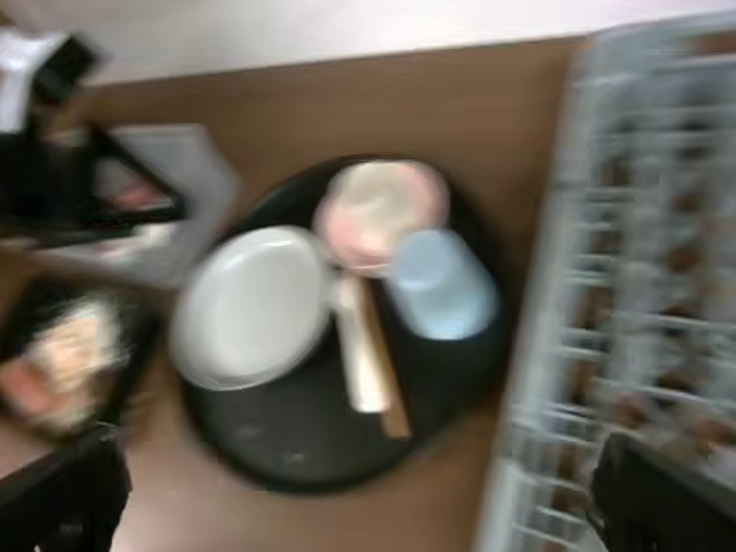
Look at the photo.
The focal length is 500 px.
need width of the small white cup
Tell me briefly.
Around 3.2 in across.
